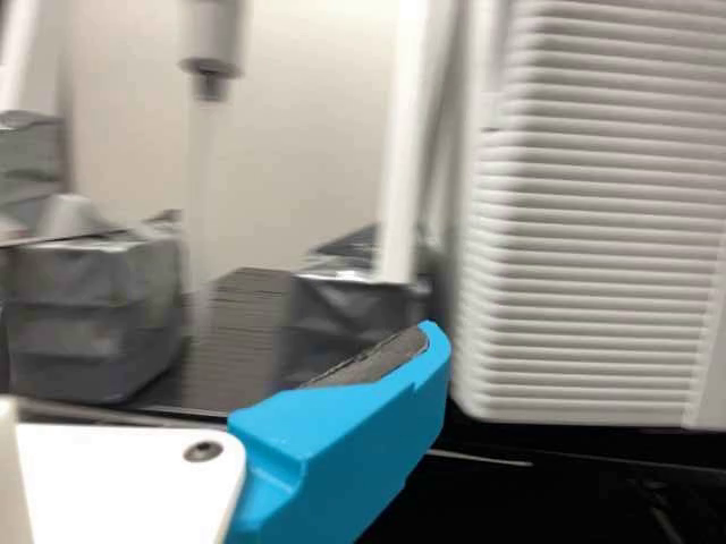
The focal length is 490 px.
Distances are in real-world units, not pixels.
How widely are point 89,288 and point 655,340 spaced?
35.2cm

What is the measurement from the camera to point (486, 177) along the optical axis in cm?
27.3

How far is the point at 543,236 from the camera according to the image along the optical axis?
0.851 feet

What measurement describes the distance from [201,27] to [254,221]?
59.6 centimetres

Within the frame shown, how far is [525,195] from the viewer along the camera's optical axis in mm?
253

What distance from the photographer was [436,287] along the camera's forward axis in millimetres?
360

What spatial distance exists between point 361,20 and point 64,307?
0.636 m

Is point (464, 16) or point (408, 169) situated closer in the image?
point (408, 169)

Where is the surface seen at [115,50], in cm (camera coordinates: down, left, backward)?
(-38.2, 42.4, -85.9)

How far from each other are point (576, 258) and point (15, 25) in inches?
15.76

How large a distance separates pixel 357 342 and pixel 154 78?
756 millimetres

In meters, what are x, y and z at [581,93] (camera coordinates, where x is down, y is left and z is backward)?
(-0.087, -0.106, -0.242)

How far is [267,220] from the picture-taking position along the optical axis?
34.31 inches

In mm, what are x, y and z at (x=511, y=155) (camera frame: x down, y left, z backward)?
(-60, -76, -253)

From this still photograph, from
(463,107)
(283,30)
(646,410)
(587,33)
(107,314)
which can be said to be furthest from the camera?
(283,30)

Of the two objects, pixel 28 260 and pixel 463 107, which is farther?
pixel 28 260

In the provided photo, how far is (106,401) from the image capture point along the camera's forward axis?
0.353 metres

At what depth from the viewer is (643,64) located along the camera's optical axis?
23.7 cm

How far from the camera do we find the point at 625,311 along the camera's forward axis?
0.266 metres

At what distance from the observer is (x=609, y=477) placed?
0.399 meters

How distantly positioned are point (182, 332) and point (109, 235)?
106 mm

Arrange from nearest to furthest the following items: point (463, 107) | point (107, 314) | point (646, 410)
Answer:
point (646, 410) → point (463, 107) → point (107, 314)
